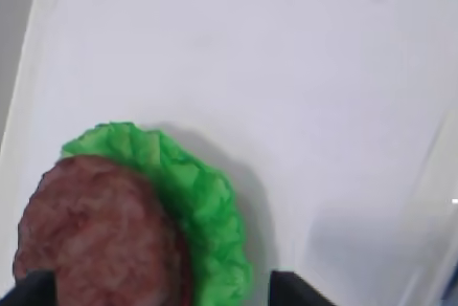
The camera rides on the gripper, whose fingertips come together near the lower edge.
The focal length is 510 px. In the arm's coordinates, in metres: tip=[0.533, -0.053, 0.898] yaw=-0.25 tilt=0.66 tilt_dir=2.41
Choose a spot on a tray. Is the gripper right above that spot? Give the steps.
Tray: at (312, 82)
Spot straight below the gripper: (309, 240)
Gap right in the image ≈ 0.000 m
Gap up in the image ≈ 0.065 m
Image right, in the arm's axes = (cos(yaw), sin(yaw)) = (cos(-0.25), sin(-0.25)) = (0.969, -0.247)
Image up, in the arm's axes = (-sin(yaw), cos(yaw)) = (0.247, 0.969)
Move = gap right · image right + gap up · image up = 0.000 · (0.969, -0.247) + 0.065 · (0.247, 0.969) = (0.016, 0.063) m
New position = tip + move = (0.533, -0.053) + (0.016, 0.063) = (0.549, 0.010) m
Length of the move = √(0.016² + 0.063²) = 0.065 m
Lined up (within 0.02 m)? 0.065 ≥ 0.02, so no
